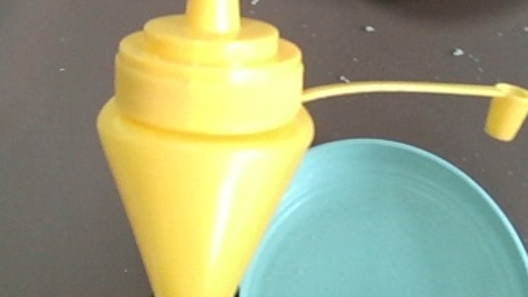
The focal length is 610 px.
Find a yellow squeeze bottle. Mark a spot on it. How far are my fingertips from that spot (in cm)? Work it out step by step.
Where the fingertips would meet: at (205, 296), depth ≈ 16.4 cm
Yellow squeeze bottle: at (203, 127), depth ≈ 11.2 cm
Ahead = object depth − fingertip depth = 11.2 − 16.4 = -5.2 cm
Right of the fingertips ≈ 0.3 cm
Down from the fingertips ≈ -5.0 cm
Total distance = √(ahead² + right² + down²) = √((-5.2)² + 0.3² + (-5.0)²) = 7.2 cm
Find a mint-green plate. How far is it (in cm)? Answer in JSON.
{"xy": [388, 252], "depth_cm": 35.2}
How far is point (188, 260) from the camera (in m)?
0.116
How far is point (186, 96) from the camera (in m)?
0.111
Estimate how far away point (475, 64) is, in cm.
37.7
